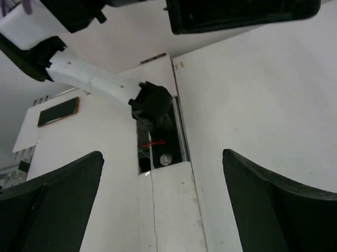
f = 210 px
Input: Guess how far the white desk at [263, 94] is from the lens.
Output: 19 inches
Input: Need the farther of the black joint at [153, 107] and the spot at pixel [109, 18] from the camera.
Output: The spot at pixel [109, 18]
Input: Range to the white arm link at [90, 79]?
Output: 16 inches
